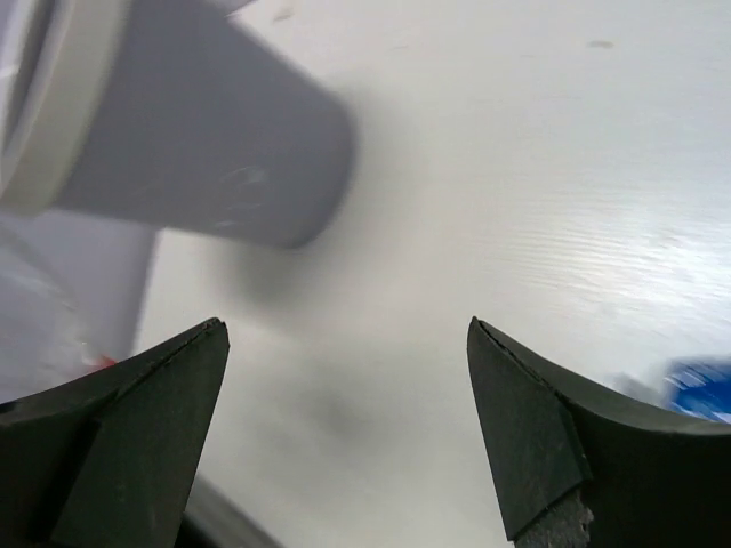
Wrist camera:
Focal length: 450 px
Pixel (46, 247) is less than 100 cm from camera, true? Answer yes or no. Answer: Yes.
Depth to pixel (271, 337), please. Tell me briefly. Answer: From the viewpoint of this photo, pixel (271, 337) is 51.2 cm away.
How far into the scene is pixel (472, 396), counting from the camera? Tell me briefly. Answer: From the viewpoint of this photo, pixel (472, 396) is 34.2 cm away.
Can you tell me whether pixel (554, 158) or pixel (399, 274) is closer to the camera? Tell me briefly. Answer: Of pixel (399, 274) and pixel (554, 158), the one nearer the lens is pixel (554, 158).
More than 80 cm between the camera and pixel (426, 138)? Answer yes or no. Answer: No.
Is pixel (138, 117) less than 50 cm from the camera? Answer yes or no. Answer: Yes.
